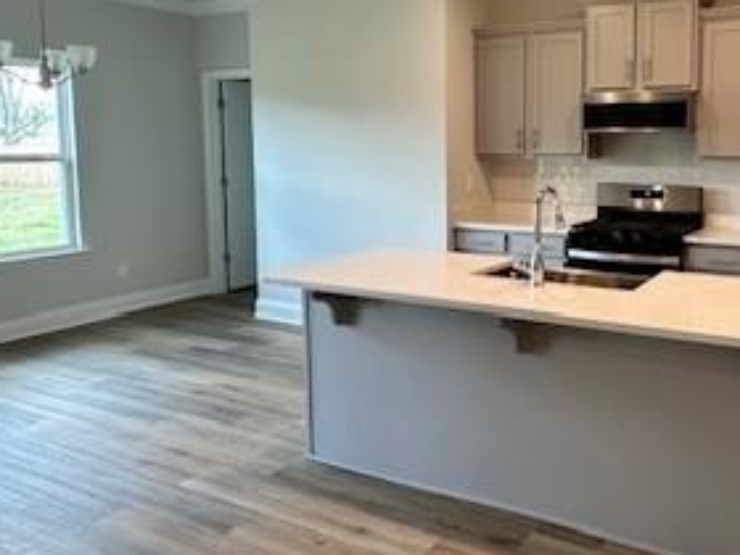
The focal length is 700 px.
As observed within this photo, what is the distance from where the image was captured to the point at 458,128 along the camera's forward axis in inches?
192

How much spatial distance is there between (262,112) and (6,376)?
2454 mm

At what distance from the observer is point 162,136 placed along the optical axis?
6864mm

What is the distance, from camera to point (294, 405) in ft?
13.8

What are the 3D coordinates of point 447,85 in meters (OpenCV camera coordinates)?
(0.57, -1.34, 4.75)

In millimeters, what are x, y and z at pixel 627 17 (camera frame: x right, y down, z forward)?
(1654, -1675, 4115)

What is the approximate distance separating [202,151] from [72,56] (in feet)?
8.26

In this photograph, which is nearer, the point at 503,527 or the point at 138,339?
the point at 503,527

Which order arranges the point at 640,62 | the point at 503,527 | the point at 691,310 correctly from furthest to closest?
the point at 640,62, the point at 503,527, the point at 691,310

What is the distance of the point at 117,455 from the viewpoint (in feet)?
12.3

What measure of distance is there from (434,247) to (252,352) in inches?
57.3

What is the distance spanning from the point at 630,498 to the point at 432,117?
308 cm

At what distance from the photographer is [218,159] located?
7236mm

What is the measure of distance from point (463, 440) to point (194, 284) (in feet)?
15.8

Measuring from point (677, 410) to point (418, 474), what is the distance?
1213mm

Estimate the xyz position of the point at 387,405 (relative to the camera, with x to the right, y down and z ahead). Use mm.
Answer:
(118, 545, 3199)

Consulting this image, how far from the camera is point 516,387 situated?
276cm

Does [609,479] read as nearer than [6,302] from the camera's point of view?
Yes

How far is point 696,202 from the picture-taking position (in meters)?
4.29

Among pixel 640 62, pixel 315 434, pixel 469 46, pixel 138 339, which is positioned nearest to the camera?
pixel 315 434

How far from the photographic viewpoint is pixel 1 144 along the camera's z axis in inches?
233

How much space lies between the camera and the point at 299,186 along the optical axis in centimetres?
574
